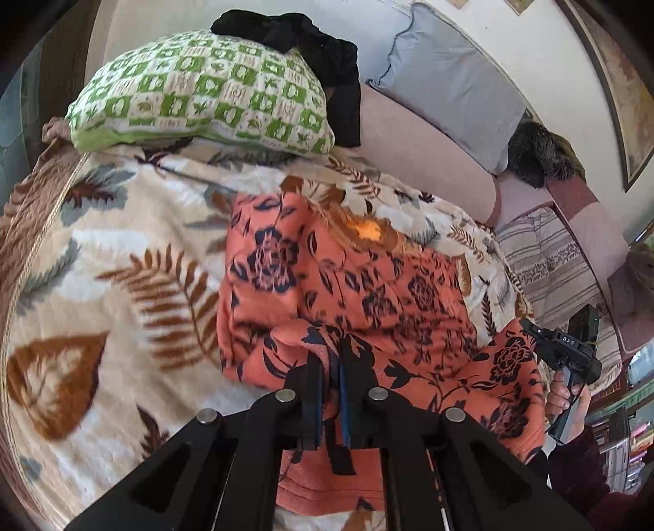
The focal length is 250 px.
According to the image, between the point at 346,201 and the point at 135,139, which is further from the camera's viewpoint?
the point at 346,201

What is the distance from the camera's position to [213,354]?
0.741ft

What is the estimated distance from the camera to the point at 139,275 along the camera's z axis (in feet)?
0.743

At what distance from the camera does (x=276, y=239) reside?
277mm

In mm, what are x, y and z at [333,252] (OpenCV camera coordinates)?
(9, -38, 331)

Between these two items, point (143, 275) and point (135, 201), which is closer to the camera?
point (143, 275)

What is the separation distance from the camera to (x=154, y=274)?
0.771 feet

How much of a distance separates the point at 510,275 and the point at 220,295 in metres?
0.948

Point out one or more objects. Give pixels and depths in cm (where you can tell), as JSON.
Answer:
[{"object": "striped cloth", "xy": [547, 262]}, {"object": "grey pillow", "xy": [449, 81], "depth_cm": 51.3}, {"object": "cream leaf-print blanket", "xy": [123, 244], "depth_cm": 23.1}, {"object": "black cloth", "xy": [311, 48]}]

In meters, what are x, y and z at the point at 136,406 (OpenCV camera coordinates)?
(-0.170, 0.112, 0.156)

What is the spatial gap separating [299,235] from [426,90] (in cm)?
65.0

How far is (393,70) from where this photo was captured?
504 millimetres

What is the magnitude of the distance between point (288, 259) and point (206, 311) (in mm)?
110

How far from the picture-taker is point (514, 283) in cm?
74.1

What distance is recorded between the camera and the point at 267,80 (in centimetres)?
31.1

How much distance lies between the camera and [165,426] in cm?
16.0

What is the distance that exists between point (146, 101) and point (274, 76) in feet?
0.704

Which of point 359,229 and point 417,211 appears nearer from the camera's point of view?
point 359,229
